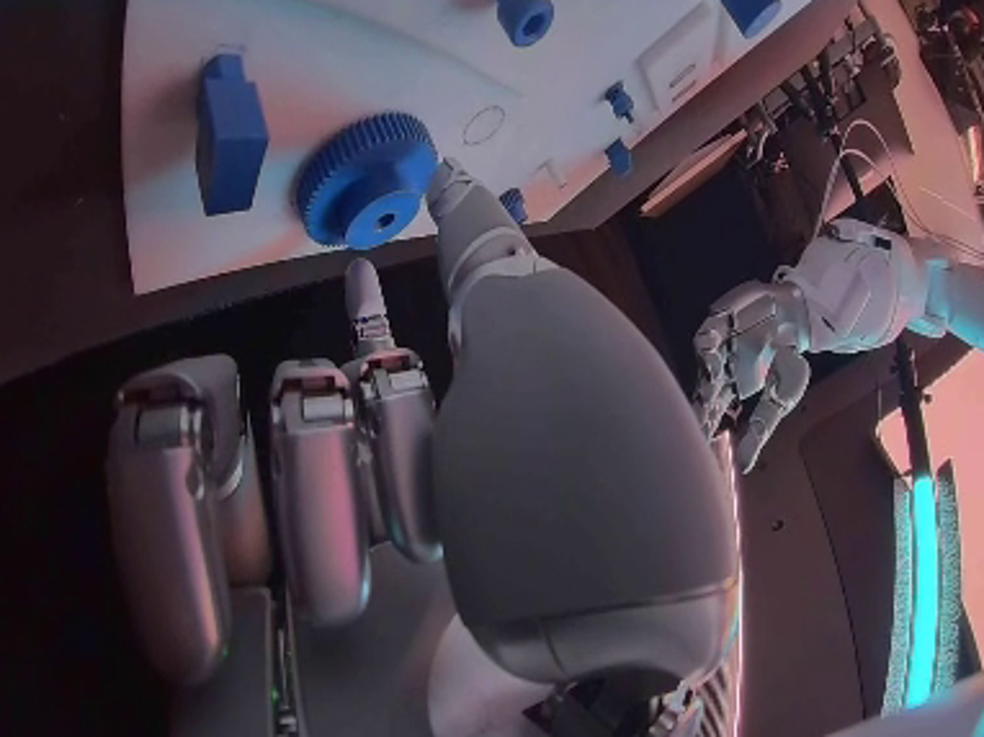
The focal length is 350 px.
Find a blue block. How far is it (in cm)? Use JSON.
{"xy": [233, 135], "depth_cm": 6.0}
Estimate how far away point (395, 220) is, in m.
0.144
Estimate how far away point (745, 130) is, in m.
1.092
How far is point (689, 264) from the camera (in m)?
2.167
